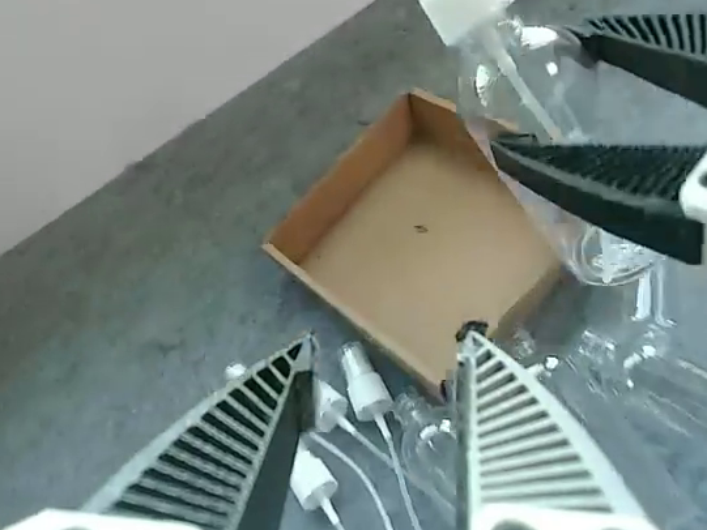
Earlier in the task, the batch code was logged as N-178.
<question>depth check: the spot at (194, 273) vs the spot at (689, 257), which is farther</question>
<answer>The spot at (194, 273) sits farther back.</answer>
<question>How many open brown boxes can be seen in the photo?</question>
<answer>There is one open brown box.</answer>
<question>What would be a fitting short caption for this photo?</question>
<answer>Two grippers, clear bottles and an empty box</answer>
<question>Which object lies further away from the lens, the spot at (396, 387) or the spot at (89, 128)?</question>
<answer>I think the spot at (89, 128).</answer>
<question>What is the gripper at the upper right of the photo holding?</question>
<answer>A clear bottle with a white top</answer>
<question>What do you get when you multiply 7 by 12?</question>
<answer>Seven times twelve is 84.</answer>
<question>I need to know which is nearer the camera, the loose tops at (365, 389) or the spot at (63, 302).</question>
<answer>The loose tops at (365, 389) is closest.</answer>
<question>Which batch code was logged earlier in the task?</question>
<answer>N-178</answer>
